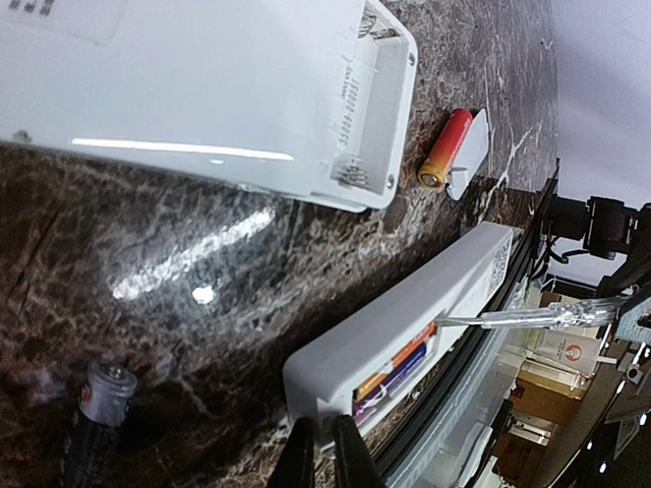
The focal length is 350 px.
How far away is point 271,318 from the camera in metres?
0.088

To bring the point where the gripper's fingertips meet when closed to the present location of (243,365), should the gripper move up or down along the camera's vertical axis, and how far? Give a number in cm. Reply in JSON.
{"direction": "up", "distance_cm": 2.4}

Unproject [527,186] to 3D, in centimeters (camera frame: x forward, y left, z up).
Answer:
(31.6, -22.0, 6.2)

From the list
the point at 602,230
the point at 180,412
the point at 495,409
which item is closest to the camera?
the point at 180,412

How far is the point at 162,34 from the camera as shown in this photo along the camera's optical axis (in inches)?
1.45

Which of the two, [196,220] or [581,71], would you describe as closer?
[196,220]

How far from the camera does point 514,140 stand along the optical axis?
243mm

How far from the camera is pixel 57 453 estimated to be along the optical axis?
4.9 cm

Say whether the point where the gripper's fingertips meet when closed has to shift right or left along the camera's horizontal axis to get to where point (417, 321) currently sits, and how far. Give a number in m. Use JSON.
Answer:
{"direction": "right", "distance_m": 0.029}

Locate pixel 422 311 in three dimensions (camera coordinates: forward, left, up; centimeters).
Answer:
(10.9, -3.5, -2.2)

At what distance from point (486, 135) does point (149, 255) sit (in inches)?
7.34

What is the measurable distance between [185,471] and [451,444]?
1.088 ft

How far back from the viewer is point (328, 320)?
10.6 cm

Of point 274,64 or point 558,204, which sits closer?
point 274,64

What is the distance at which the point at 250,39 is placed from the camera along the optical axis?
1.84 inches

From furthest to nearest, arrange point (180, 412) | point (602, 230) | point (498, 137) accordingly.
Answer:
point (602, 230) → point (498, 137) → point (180, 412)

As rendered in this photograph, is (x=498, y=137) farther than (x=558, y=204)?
No

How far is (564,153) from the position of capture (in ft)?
1.854

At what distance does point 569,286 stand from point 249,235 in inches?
33.05

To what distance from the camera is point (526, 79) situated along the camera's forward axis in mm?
259

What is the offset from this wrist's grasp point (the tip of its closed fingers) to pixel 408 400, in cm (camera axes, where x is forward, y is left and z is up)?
(8.7, -4.9, -3.3)

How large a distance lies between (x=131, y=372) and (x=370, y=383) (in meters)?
0.065

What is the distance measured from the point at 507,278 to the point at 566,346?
49.5 centimetres

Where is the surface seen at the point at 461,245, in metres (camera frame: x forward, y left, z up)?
(0.152, -0.067, 0.000)

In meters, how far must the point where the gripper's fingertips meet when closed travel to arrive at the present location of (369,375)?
0.022

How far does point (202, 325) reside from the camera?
0.238ft

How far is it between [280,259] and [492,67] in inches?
7.46
